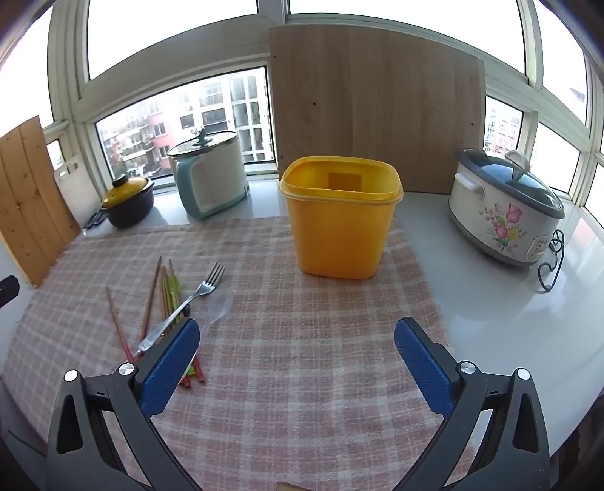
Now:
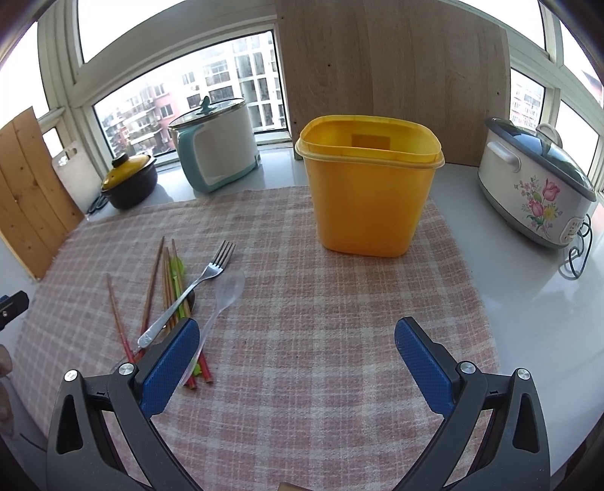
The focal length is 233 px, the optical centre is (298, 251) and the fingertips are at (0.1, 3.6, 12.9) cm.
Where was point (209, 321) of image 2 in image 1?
[202, 330]
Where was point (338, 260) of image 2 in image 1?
[314, 282]
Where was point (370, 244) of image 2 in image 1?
[341, 268]
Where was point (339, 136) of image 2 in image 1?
[317, 175]
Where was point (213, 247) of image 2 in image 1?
[206, 268]
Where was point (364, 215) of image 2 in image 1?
[334, 244]
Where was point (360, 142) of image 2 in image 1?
[335, 180]
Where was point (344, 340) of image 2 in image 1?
[317, 348]
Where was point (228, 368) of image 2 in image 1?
[218, 370]
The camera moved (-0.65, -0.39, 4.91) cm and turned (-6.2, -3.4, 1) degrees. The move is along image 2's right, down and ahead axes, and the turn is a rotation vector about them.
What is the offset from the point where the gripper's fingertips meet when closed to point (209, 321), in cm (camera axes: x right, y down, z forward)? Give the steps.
In image 1: (202, 330)
Lens distortion: too large to triangulate
Depth by eye ≈ 24.1 cm
Right of the camera ≈ -10.0 cm
Down from the camera ≈ 7.9 cm
Offset = (right, down, depth) − fingertips = (-10.0, 7.9, 24.1) − (0.1, 3.6, 12.9) = (-10.1, 4.3, 11.2) cm
Would closing now pinch that exact spot? no
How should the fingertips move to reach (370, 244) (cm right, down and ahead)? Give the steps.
In image 1: (341, 268)
Lens distortion: too large to triangulate
Depth by eye ≈ 25.8 cm
Right of the camera ≈ 8.4 cm
Down from the camera ≈ -0.8 cm
Offset = (right, down, depth) − fingertips = (8.4, -0.8, 25.8) − (0.1, 3.6, 12.9) = (8.3, -4.4, 12.9) cm
Would closing now pinch that exact spot? no
